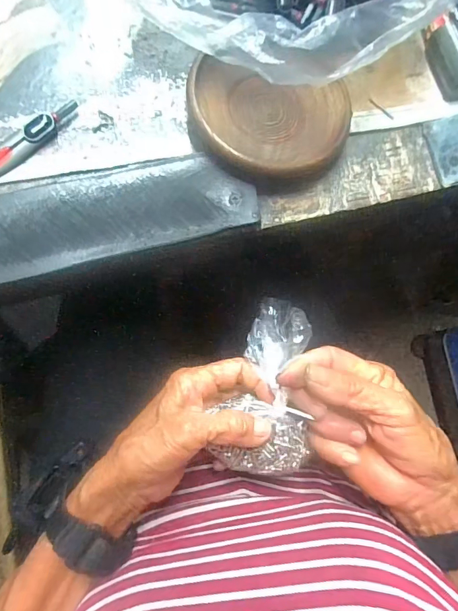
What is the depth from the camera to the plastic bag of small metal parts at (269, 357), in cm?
26.2
